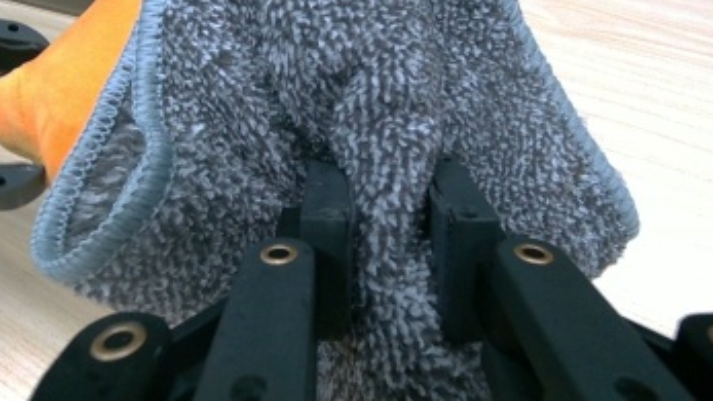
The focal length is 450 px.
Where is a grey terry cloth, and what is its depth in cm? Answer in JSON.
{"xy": [333, 44], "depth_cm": 8.9}
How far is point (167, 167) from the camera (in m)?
0.09
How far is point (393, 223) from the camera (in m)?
0.08
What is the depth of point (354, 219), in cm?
8.3
